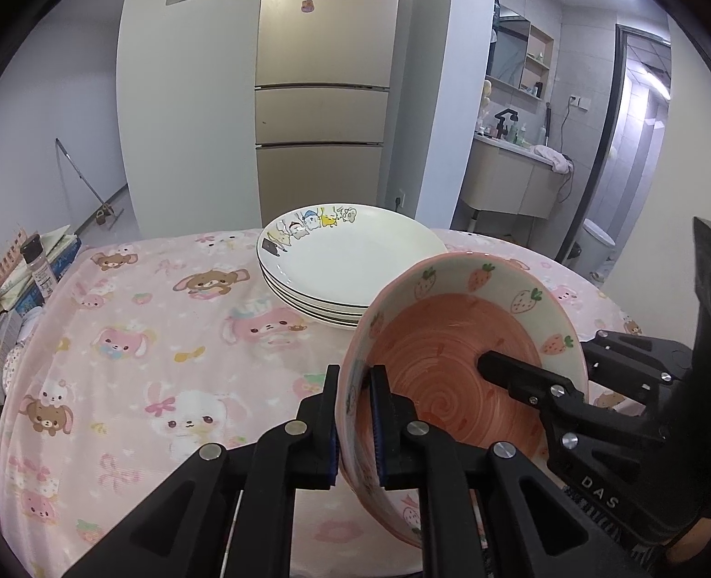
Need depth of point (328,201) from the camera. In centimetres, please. 119 cm
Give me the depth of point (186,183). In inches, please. 55 in
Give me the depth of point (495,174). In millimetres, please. 1317 mm
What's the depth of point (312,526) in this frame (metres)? 0.12 m
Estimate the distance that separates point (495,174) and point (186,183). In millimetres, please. 1784 mm
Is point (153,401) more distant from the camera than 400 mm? no
